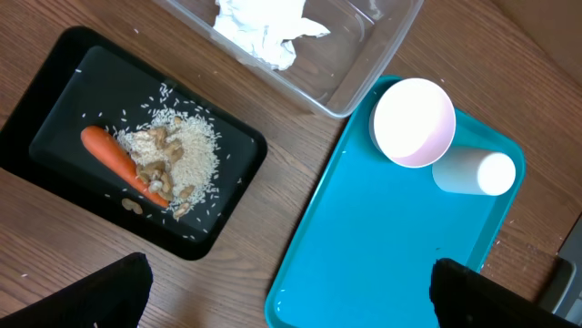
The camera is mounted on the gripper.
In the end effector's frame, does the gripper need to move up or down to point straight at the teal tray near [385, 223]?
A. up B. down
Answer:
B
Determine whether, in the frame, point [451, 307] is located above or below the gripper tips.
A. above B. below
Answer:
B
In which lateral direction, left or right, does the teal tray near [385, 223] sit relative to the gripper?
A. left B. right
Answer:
B
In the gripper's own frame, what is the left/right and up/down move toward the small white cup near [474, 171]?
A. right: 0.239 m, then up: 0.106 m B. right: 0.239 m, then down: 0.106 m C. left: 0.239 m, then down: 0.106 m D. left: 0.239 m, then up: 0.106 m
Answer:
B
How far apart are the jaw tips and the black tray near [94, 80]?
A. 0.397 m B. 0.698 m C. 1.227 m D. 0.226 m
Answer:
A
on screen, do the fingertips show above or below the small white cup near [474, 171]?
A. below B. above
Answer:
A
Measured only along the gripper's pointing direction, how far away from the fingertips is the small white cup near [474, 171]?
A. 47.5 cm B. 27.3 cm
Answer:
B
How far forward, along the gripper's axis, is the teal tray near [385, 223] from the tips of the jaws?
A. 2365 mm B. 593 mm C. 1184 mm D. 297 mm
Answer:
D
